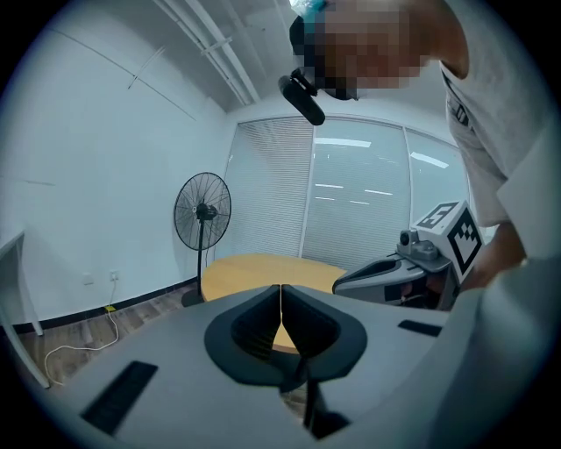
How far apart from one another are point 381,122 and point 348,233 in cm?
146.7

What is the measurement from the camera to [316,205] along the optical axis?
1.378 meters

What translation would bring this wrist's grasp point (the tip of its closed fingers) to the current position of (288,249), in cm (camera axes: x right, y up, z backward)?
(8.6, -22.5, -134.3)

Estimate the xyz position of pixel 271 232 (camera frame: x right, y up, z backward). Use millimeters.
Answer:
(-104, -96, -1508)

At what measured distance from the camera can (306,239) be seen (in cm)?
140.4

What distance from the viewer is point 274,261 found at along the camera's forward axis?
1.082 m

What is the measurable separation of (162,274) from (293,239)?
1611 mm

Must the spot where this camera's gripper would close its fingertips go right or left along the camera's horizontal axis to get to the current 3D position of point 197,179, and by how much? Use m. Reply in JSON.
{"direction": "left", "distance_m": 0.891}

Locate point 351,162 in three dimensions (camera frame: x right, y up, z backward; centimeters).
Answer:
(77.6, 68.0, -128.3)

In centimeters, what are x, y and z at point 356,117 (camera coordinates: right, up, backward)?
(92.6, 130.2, -123.0)

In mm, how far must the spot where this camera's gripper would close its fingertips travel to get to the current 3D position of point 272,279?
683

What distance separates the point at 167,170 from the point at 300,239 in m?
1.669

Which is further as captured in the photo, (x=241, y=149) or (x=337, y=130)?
(x=241, y=149)

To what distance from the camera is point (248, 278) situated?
694 mm

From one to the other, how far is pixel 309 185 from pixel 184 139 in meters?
1.602

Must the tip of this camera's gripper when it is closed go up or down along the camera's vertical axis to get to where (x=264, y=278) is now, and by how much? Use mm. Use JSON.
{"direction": "down", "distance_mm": 257}

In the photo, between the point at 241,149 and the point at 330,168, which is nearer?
the point at 330,168

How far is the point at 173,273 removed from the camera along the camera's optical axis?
136.2 centimetres

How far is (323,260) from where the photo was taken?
1354 millimetres

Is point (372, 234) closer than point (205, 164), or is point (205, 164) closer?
point (372, 234)

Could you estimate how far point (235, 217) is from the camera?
5.358 feet

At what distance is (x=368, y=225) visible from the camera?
4.064 ft

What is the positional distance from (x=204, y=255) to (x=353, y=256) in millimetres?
1893

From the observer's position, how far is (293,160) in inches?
56.97

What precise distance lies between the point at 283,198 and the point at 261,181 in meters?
0.350
